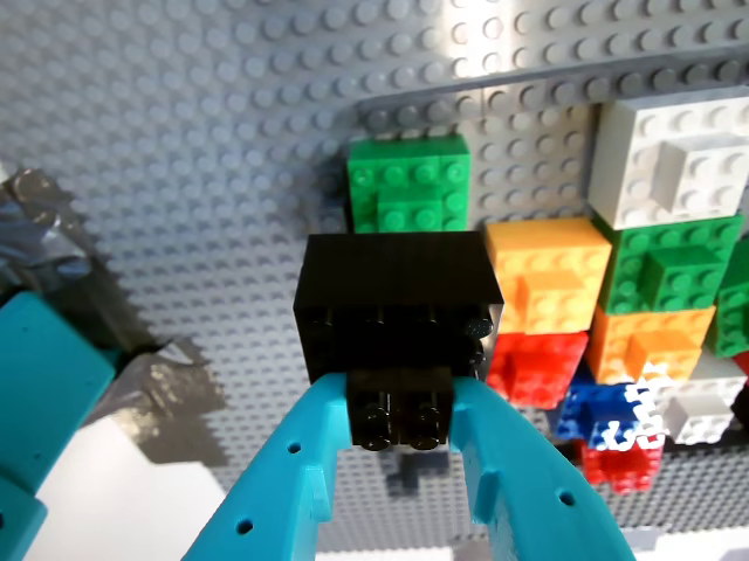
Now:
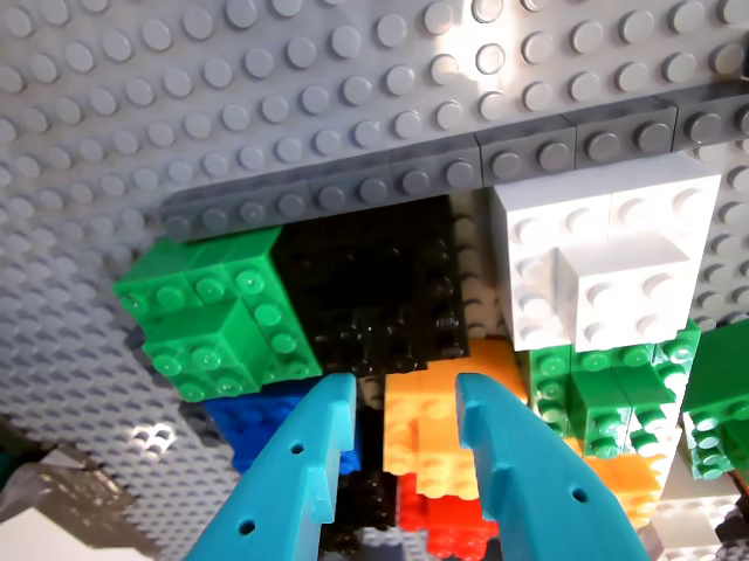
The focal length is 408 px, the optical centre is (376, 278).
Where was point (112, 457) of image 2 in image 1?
[219, 353]
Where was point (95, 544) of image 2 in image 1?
[158, 460]
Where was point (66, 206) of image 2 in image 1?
[273, 105]
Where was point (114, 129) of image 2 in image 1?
[336, 41]
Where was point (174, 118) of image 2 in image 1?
[384, 36]
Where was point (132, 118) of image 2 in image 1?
[352, 33]
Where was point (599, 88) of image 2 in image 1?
[690, 39]
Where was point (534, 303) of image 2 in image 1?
[639, 186]
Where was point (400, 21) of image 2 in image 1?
out of view
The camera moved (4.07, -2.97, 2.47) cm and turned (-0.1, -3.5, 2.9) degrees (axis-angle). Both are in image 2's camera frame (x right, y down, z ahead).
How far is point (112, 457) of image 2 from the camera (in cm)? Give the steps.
Match in image 1: (219, 353)
Lens distortion: small
Without the rotation = (219, 353) rotated by (0.1, 3.5, -2.9) degrees = (251, 358)
Parallax in x = 251 - 112 = 139 px
Pixels from centre = 251 - 376 = -125 px
Depth = (focal length * move right - pixels from centre * move ahead) / parallax = (408 * 4.07 - (-125) * 2.47) / 139 = (1660.56 - (-308.75)) / 139 = 1969.31 / 139 = 14.2 cm
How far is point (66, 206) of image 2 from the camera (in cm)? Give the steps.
Match in image 1: (273, 105)
Lens distortion: small
Without the rotation = (273, 105) rotated by (0.1, 3.5, -2.9) degrees = (291, 111)
Parallax in x = 291 - 66 = 225 px
Pixels from centre = 291 - 376 = -85 px
Depth = (focal length * move right - pixels from centre * move ahead) / parallax = (408 * 4.07 - (-85) * 2.47) / 225 = (1660.56 - (-209.95)) / 225 = 1870.51 / 225 = 8.3 cm
